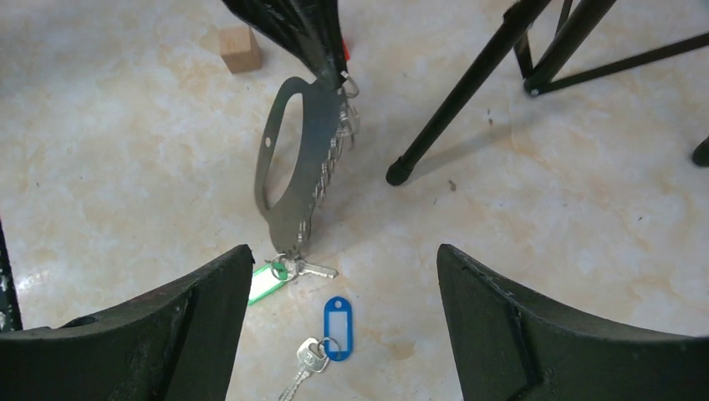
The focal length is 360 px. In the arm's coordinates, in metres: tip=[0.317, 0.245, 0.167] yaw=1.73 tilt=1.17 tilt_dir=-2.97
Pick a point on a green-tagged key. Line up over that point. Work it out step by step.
Green-tagged key: at (264, 281)
Going straight down, the gripper lands at: (352, 285)
Error right in the image: about -0.074 m
Error up in the image: about 0.003 m
Image right, in the arm's axes = (cos(yaw), sin(yaw)) = (cos(1.73), sin(1.73)) = (-0.159, 0.987)
Image up, in the arm's axes = (-sin(yaw), cos(yaw)) = (-0.987, -0.159)
Move = error right * image right + error up * image up = -0.074 * (-0.159, 0.987) + 0.003 * (-0.987, -0.159) = (0.009, -0.074) m
New position = tip + move = (0.317, 0.245) + (0.009, -0.074) = (0.326, 0.171) m
Length of the move = sqrt(0.009^2 + (-0.074)^2) = 0.075 m
Lined up before the move (within 0.02 m)? 0.075 >= 0.02, so no
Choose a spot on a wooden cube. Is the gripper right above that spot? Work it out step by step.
Wooden cube: at (240, 50)
Going straight down, the gripper lands at: (352, 285)
Error right in the image: about -0.103 m
Error up in the image: about 0.210 m
Image right, in the arm's axes = (cos(yaw), sin(yaw)) = (cos(1.73), sin(1.73)) = (-0.159, 0.987)
Image up, in the arm's axes = (-sin(yaw), cos(yaw)) = (-0.987, -0.159)
Move = error right * image right + error up * image up = -0.103 * (-0.159, 0.987) + 0.210 * (-0.987, -0.159) = (-0.191, -0.135) m
New position = tip + move = (0.317, 0.245) + (-0.191, -0.135) = (0.126, 0.110) m
Length of the move = sqrt((-0.191)^2 + (-0.135)^2) = 0.234 m
Lined up (within 0.02 m)? 0.234 >= 0.02, so no
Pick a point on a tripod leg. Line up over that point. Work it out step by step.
Tripod leg: at (522, 21)
Going straight down, the gripper lands at: (352, 285)
Error right in the image: about 0.092 m
Error up in the image: about 0.122 m
Image right, in the arm's axes = (cos(yaw), sin(yaw)) = (cos(1.73), sin(1.73)) = (-0.159, 0.987)
Image up, in the arm's axes = (-sin(yaw), cos(yaw)) = (-0.987, -0.159)
Move = error right * image right + error up * image up = 0.092 * (-0.159, 0.987) + 0.122 * (-0.987, -0.159) = (-0.135, 0.071) m
New position = tip + move = (0.317, 0.245) + (-0.135, 0.071) = (0.182, 0.316) m
Length of the move = sqrt((-0.135)^2 + 0.071^2) = 0.153 m
Lined up before the move (within 0.02 m)? 0.153 >= 0.02, so no
